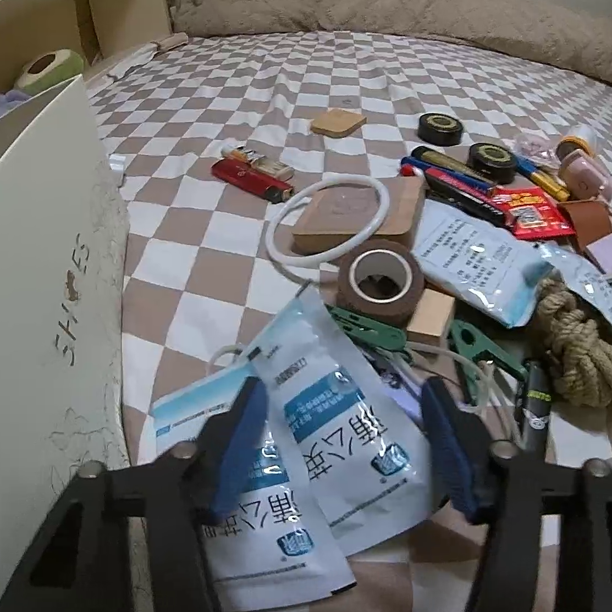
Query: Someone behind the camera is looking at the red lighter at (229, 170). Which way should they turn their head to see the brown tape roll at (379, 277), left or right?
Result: right
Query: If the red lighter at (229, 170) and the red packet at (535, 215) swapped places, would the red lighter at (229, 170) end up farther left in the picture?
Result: no
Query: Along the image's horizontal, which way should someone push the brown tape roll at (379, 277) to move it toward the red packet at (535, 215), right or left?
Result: right
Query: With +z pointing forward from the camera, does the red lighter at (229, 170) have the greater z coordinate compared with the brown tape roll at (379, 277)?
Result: yes
